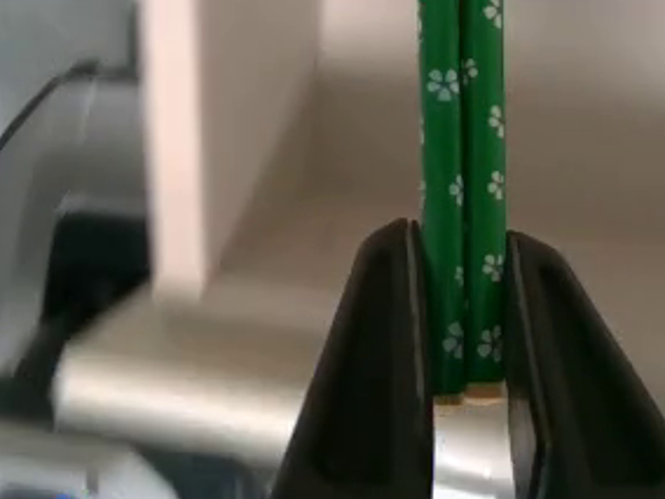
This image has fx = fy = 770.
Find the distance between the spot at (x=317, y=94) and the spot at (x=261, y=279). [centimetres] Roughly is fine. Write numbers in words. Answer: twelve centimetres
Of the spot at (x=317, y=94) and the spot at (x=272, y=404), which sits deeper in the scene? Answer: the spot at (x=317, y=94)
Distance of the spot at (x=272, y=183) from the lens (centimetres)? Roughly is fine. Write numbers in words. Answer: thirty-five centimetres
What's the spatial distance between the spot at (x=272, y=183) and the spot at (x=272, y=404) (centimetres)? Roughly is fine. Write numbers in words. Answer: thirteen centimetres
Please tell me the depth of the spot at (x=8, y=12) as seen from the camera. [centimetres] Roughly is fine. Write numbers in words. Answer: eighty centimetres
What is the distance between the camera and the spot at (x=635, y=176) (centimetres)? Roughly is fine. Write numbers in words. Answer: thirty-five centimetres
What depth would a depth sensor at the camera report for the spot at (x=261, y=279) (centimetres)? Roughly is fine. Write numbers in words. Answer: thirty centimetres
Depth reading at the spot at (x=581, y=204) (centimetres)? Roughly is fine. Write numbers in words. Answer: thirty-six centimetres
